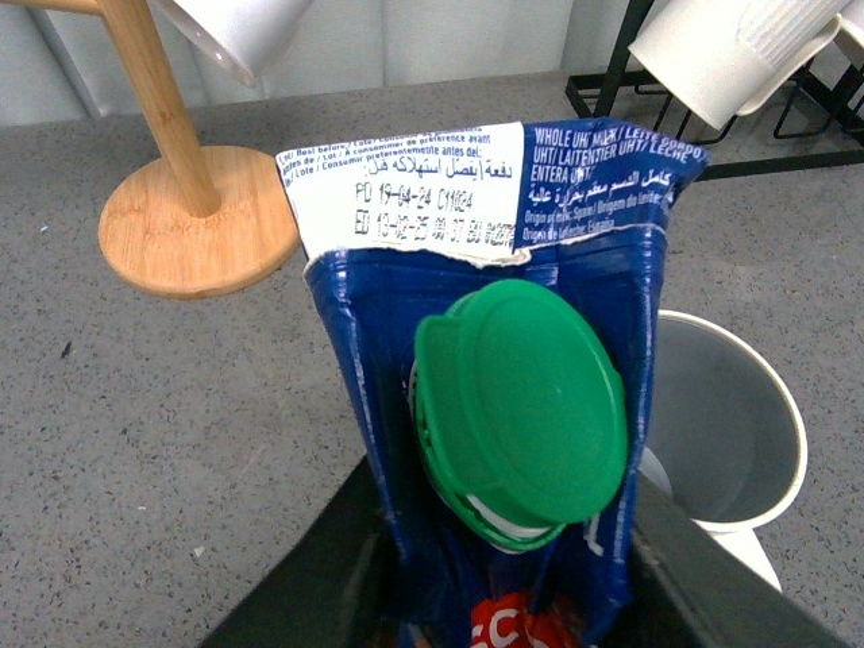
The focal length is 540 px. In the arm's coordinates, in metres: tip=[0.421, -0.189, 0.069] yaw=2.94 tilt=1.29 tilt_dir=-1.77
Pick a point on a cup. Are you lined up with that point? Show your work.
Cup: pixel (721, 54)
Spot straight below the gripper: (485, 430)
Error right in the picture ≈ 0.155 m
Error up in the picture ≈ 0.271 m
Picture right, in the arm's axes = (cos(yaw), sin(yaw)) = (cos(2.94), sin(2.94)) = (-0.980, 0.200)
Picture up, in the arm's axes = (-sin(yaw), cos(yaw)) = (-0.200, -0.980)
Move = error right * picture right + error up * picture up = 0.155 * (-0.980, 0.200) + 0.271 * (-0.200, -0.980) = (-0.206, -0.235) m
Target = tip + move = (0.421, -0.189) + (-0.206, -0.235) = (0.215, -0.424) m
Length of the move = sqrt((-0.206)^2 + (-0.235)^2) = 0.313 m
Lined up (within 0.02 m)? 0.313 >= 0.02, so no
